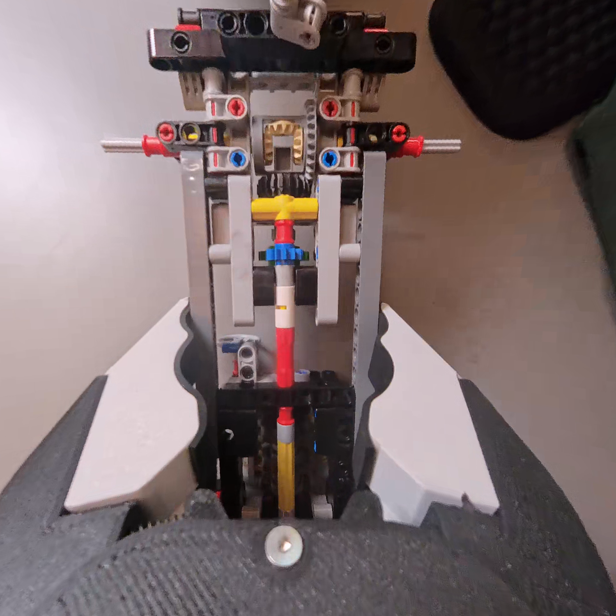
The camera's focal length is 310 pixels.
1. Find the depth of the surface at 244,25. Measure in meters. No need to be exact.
0.10 meters.
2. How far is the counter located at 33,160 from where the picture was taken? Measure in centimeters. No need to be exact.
16 centimeters.
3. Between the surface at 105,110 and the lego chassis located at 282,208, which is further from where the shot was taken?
The surface at 105,110.
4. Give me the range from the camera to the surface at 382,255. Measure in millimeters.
209 millimeters.
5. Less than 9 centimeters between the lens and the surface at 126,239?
No.
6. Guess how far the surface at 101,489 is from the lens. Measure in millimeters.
56 millimeters.
